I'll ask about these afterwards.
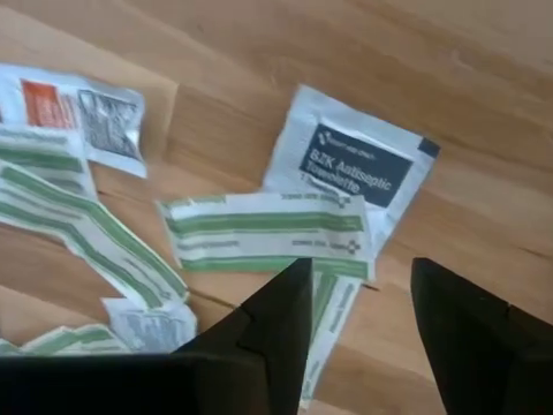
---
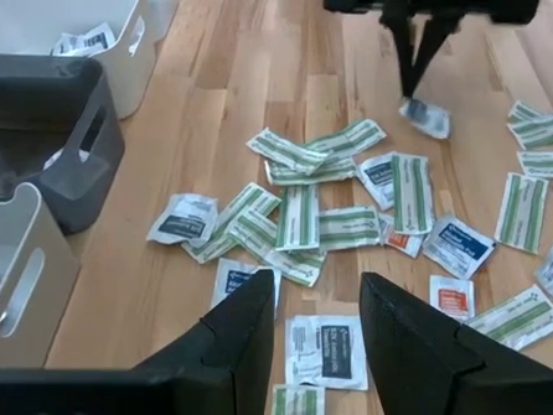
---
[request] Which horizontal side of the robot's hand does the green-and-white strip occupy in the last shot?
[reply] right
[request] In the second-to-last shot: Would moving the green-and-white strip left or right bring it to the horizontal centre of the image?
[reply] right
